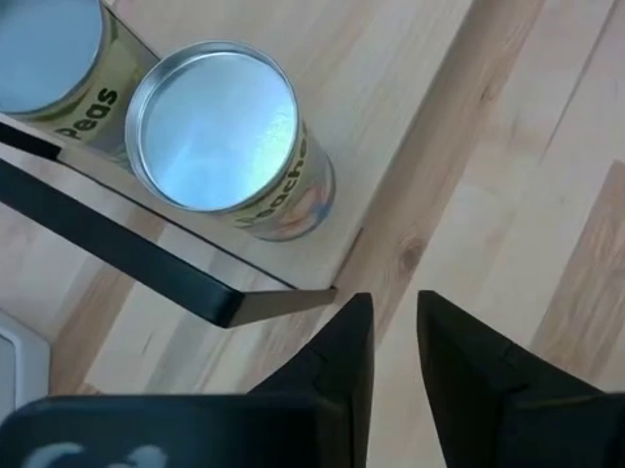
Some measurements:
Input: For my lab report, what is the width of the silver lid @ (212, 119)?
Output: I'd put it at 6.7 cm.
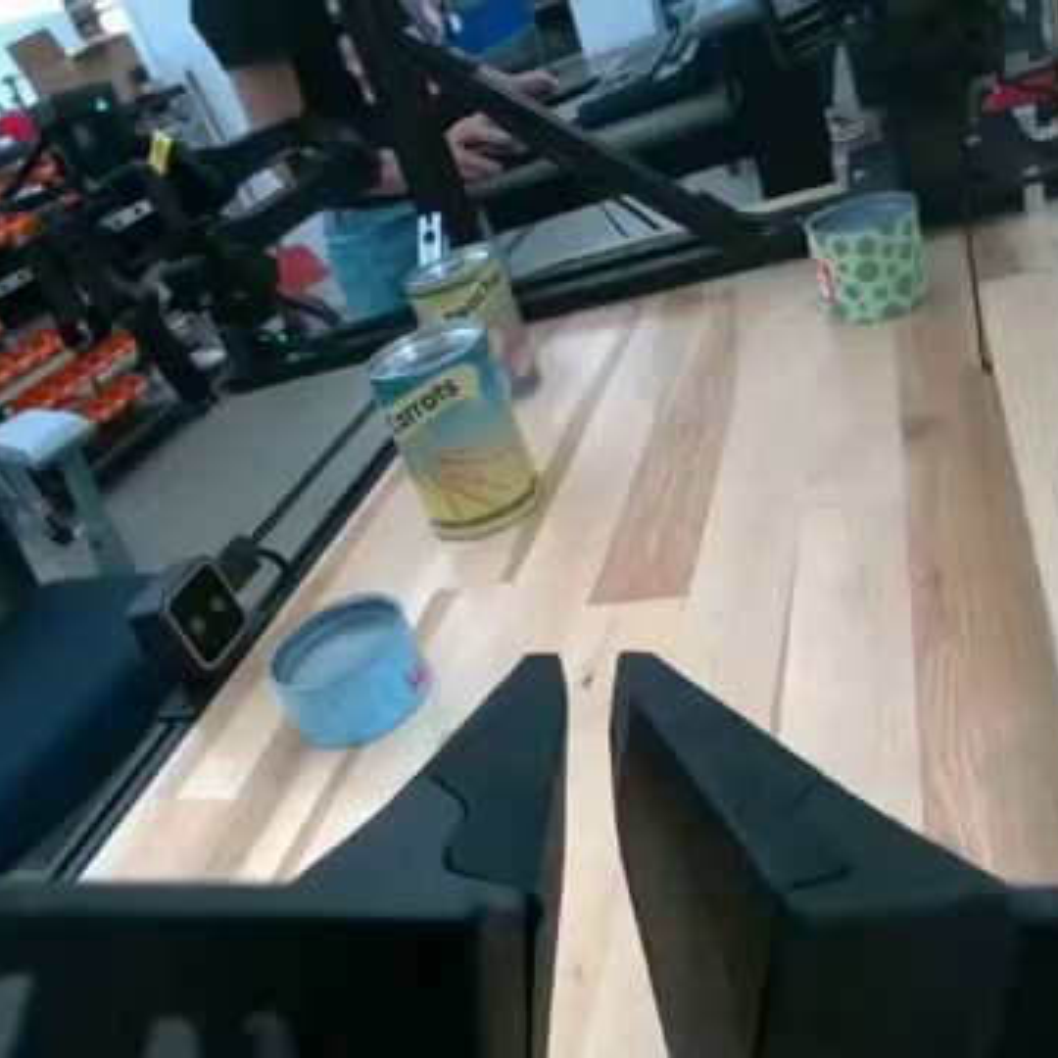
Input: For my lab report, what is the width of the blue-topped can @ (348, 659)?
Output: I'd put it at 5.7 cm.
